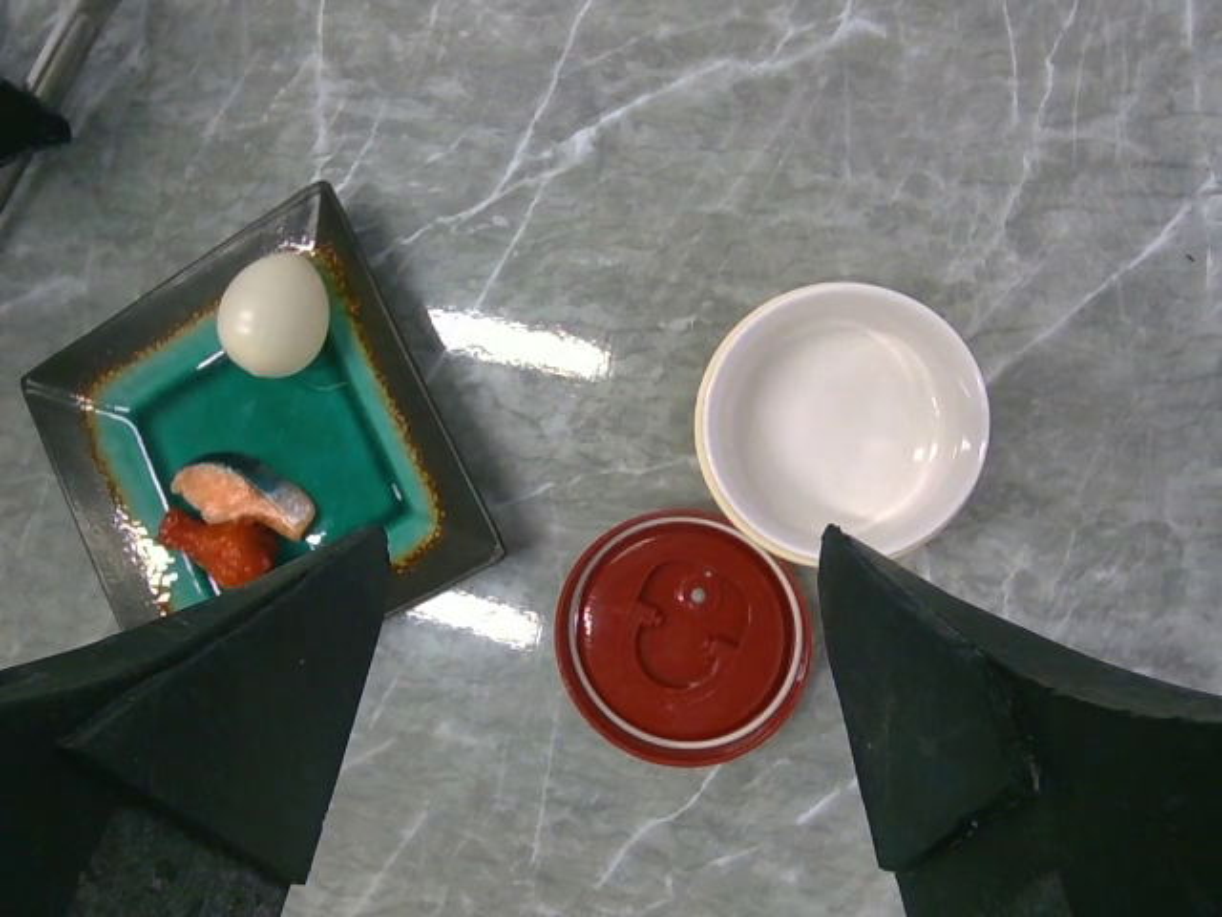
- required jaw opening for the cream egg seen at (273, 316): 5.2 centimeters
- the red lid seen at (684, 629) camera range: 35.4 centimeters
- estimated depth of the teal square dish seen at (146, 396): 39.7 centimeters
